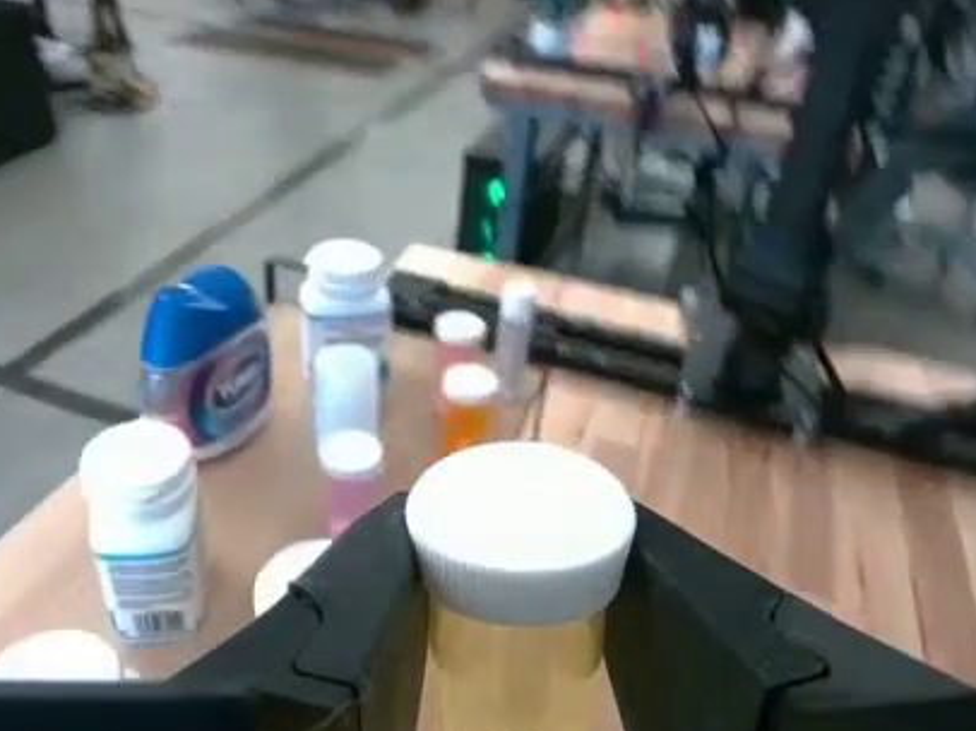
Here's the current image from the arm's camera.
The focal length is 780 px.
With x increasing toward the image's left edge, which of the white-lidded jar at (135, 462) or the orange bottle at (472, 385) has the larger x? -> The white-lidded jar.
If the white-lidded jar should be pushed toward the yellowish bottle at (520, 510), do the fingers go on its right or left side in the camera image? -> Left.
